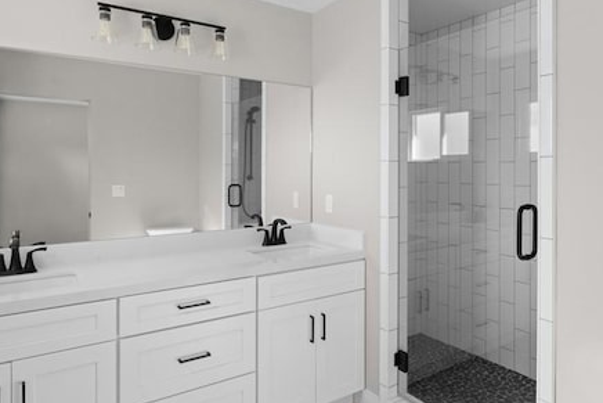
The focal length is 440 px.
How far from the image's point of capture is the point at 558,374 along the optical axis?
159 cm

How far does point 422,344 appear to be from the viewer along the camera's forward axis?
264 cm

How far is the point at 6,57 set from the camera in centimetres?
200

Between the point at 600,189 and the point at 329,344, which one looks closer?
the point at 600,189

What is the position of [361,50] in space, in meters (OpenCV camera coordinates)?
(0.34, -0.86, 2.42)

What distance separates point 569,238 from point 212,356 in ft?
5.00

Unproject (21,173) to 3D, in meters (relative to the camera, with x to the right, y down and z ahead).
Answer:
(-1.30, -0.13, 2.09)

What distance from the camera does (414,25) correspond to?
113 inches

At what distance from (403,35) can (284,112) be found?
2.87ft

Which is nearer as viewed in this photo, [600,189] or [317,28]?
[600,189]

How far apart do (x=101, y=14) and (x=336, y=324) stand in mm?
1953

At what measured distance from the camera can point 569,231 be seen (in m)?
1.54

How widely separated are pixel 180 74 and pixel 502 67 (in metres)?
1.77

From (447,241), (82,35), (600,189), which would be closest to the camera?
(600,189)

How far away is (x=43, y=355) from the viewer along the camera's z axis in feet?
5.35

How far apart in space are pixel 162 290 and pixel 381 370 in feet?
4.15

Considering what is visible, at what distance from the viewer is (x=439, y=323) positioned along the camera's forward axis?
2.68 meters

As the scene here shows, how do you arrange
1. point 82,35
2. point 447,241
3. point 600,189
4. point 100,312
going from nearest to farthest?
1. point 600,189
2. point 100,312
3. point 82,35
4. point 447,241

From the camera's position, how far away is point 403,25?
7.51 feet

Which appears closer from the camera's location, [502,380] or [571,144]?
[571,144]

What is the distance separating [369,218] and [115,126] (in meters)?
1.44

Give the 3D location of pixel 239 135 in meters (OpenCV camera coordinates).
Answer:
(-0.37, -0.41, 2.65)

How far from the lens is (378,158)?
235cm
